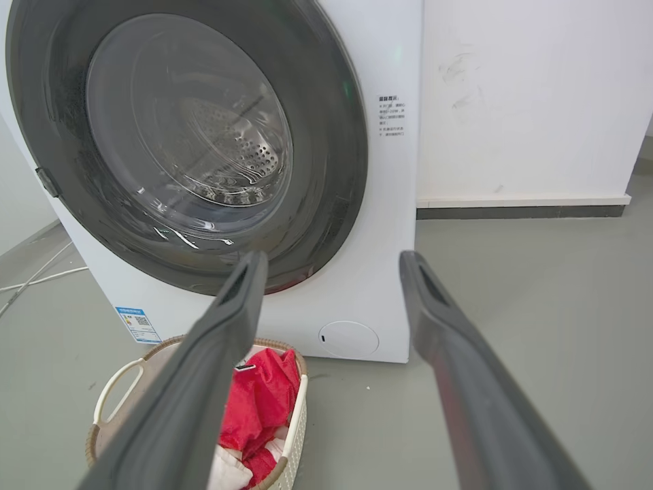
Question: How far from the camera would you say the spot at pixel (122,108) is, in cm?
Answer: 48.0 cm

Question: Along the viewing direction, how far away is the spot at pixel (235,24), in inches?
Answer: 13.4 in

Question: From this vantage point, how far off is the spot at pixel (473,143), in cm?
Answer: 96.0 cm

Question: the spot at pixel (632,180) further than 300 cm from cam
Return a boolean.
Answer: false

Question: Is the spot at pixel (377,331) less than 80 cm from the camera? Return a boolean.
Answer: true

